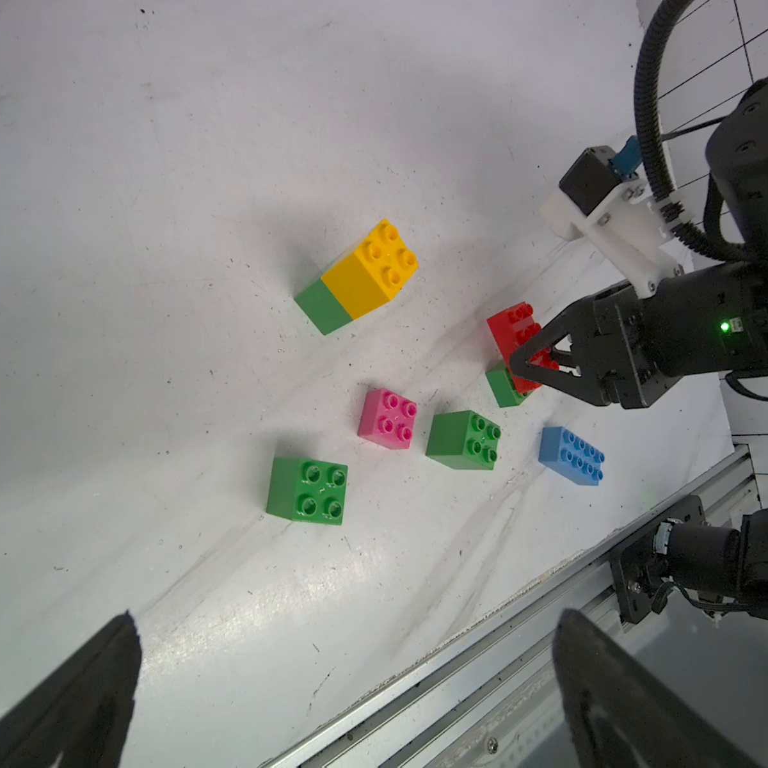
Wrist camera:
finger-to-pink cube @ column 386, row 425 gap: 0.197 m
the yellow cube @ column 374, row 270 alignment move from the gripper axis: 0.024 m to the right, 0.037 m up
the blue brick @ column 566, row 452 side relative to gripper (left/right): right
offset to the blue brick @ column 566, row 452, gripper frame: 0.207 m to the right, 0.130 m down, 0.250 m forward
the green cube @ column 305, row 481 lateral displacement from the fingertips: 0.012 m to the left
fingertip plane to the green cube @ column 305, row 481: 0.121 m
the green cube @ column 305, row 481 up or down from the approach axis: down
